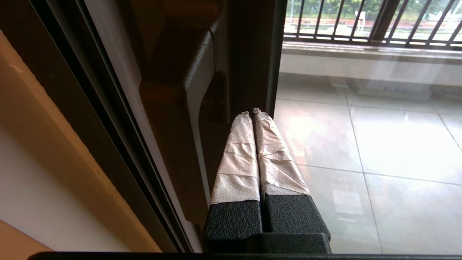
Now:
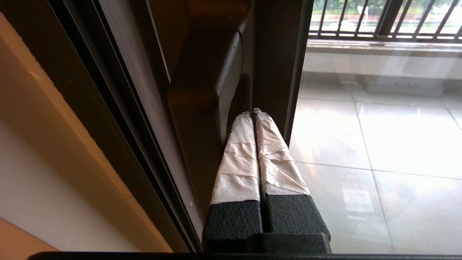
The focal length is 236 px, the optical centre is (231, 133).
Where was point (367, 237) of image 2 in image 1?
[357, 239]
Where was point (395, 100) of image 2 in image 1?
[388, 104]
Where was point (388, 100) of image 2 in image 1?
[381, 104]
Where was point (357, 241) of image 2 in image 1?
[347, 243]
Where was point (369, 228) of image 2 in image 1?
[358, 230]
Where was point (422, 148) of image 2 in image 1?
[412, 152]
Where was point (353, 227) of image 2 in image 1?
[343, 228]
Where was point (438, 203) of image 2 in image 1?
[427, 206]
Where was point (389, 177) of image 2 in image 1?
[380, 180]
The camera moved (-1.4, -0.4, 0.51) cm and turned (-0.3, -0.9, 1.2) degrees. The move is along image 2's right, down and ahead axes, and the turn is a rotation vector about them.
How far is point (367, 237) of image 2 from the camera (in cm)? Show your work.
Match in image 1: (357, 239)
Lens distortion: small
Corrected for the turn = (357, 239) rotated by (0.3, 0.9, -1.2) degrees = (364, 236)
Parallax in x = 364 - 367 = -3 px, too small to triangulate
Depth by eye: about 109.6 cm
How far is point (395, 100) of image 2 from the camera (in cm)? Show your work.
Match in image 1: (388, 104)
Lens distortion: small
Corrected for the turn = (388, 104) rotated by (0.3, 0.9, -1.2) degrees = (393, 99)
Parallax in x = 393 - 395 = -2 px, too small to triangulate
Depth by eye: about 170.8 cm
